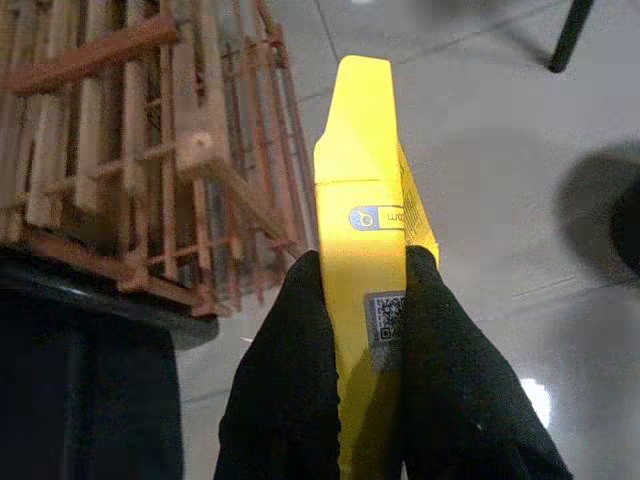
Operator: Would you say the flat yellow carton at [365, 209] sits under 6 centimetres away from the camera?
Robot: Nope
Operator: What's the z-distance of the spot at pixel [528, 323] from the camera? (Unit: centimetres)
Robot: Roughly 65.1 centimetres
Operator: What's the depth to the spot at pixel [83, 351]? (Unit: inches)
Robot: Roughly 22.5 inches
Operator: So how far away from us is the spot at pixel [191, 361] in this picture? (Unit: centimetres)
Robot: Roughly 77.2 centimetres
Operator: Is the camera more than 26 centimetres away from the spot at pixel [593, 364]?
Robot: Yep
